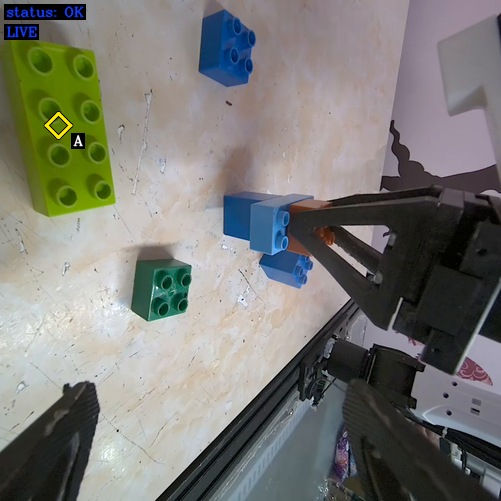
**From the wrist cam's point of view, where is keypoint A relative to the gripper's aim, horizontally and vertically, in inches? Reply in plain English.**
Shift it 2.6 inches to the left and 3.0 inches up.

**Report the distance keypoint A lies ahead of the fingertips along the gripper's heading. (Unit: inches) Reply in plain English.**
2.4 inches from the fingertips.

